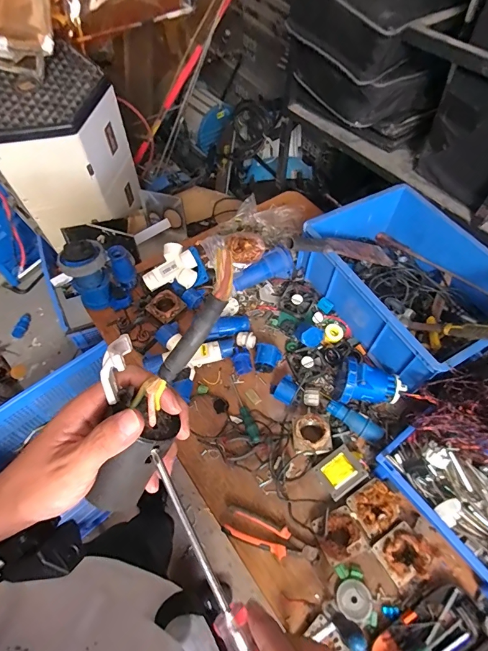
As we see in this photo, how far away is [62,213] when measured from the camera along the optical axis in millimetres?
1426

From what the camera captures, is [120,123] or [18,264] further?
[18,264]

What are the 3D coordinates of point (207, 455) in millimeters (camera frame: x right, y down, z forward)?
(-82, 291, 821)

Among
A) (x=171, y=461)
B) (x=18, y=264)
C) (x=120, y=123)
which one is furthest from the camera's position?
(x=18, y=264)

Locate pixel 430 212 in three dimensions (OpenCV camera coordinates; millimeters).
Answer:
(532, -321, 1042)

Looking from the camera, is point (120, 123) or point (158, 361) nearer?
point (158, 361)

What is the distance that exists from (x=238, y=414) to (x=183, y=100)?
1.493 metres

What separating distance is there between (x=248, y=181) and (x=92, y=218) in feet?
2.656

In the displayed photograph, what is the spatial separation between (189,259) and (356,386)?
53.8 centimetres

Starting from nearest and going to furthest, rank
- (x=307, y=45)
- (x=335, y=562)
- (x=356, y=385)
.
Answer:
(x=335, y=562)
(x=356, y=385)
(x=307, y=45)

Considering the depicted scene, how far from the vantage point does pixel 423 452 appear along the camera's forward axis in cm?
72.9

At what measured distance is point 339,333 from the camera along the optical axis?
3.102 feet

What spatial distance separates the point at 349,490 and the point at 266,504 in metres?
0.174

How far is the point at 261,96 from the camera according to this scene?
2163mm

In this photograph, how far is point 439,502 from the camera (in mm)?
688

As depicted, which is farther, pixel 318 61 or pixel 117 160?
pixel 117 160

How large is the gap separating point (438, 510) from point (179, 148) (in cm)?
222.4

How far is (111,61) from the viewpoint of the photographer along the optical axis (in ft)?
5.413

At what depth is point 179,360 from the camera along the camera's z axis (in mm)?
234

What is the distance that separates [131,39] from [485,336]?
5.937 ft

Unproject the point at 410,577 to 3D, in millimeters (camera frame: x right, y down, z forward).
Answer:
(306, 464, 674)

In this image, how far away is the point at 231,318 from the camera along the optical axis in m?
0.964

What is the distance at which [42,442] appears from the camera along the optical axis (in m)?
0.230
